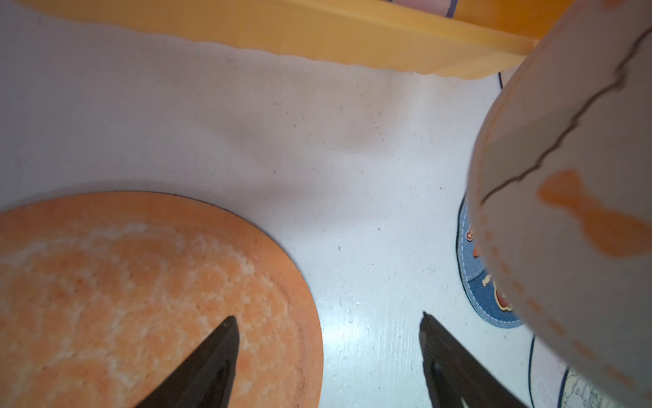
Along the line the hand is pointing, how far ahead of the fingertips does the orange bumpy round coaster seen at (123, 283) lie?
25mm.
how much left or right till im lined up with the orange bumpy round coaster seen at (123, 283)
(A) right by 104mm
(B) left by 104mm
(B) left by 104mm
